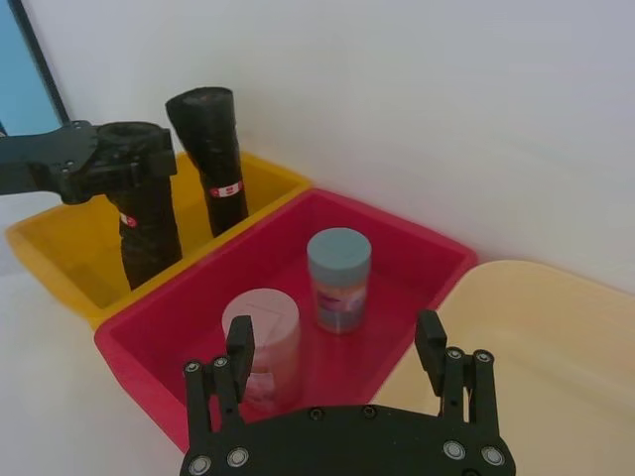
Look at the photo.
Q1. camera to the spot at pixel column 577, row 196 distance pls
Options: 1.727 m | 0.491 m | 0.262 m | 0.921 m
A1. 0.262 m

Q2. camera to the spot at pixel column 479, row 106 distance pls
Options: 0.454 m | 0.759 m | 0.271 m | 1.269 m
A2. 0.271 m

Q3. camera to the spot at pixel column 230, row 347 distance pls
Options: 0.156 m | 0.088 m
A3. 0.156 m

Q4. camera to the spot at pixel column 515, row 95 distance pls
Options: 0.499 m | 1.927 m | 0.254 m | 0.981 m
A4. 0.254 m

